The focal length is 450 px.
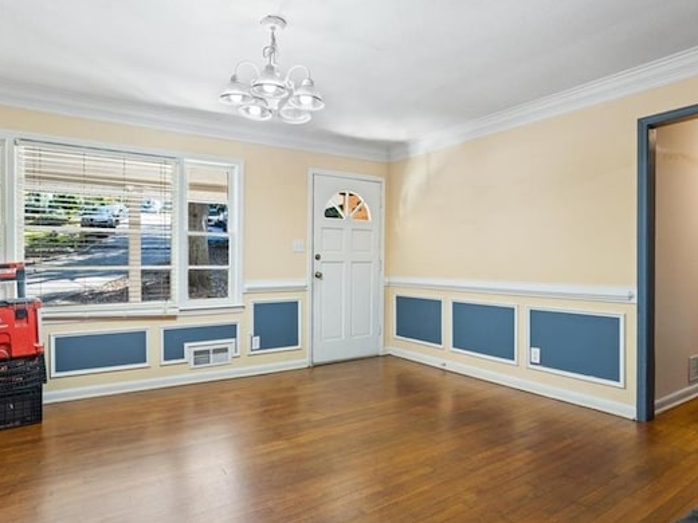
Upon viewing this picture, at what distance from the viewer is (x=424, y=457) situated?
2.68m

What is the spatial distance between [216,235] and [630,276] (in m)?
3.49

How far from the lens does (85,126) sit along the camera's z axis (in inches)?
143

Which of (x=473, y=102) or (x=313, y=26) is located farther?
(x=473, y=102)

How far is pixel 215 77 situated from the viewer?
321 centimetres

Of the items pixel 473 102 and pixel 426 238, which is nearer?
pixel 473 102

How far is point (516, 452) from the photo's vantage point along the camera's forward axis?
278 cm

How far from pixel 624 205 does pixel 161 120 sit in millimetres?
3828

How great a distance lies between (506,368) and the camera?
421cm

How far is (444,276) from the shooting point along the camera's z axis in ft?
15.7

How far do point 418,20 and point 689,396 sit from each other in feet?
11.9

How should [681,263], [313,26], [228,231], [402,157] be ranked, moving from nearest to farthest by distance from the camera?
1. [313,26]
2. [681,263]
3. [228,231]
4. [402,157]

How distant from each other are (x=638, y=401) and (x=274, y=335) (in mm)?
3122

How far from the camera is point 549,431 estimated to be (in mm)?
3127

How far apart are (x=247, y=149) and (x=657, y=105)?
3.38 metres

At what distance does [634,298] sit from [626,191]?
78 centimetres

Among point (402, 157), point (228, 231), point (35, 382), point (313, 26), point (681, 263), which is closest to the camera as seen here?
point (313, 26)

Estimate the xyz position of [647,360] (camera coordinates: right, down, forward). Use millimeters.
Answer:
(2107, 697, 3320)

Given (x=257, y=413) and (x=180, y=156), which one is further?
(x=180, y=156)

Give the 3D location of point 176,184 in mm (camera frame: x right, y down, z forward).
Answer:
(-1604, -716, 4101)

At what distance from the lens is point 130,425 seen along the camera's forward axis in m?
3.08

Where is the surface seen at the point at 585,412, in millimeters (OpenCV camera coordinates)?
(1770, 1132, 3500)

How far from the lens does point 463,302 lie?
4594 millimetres
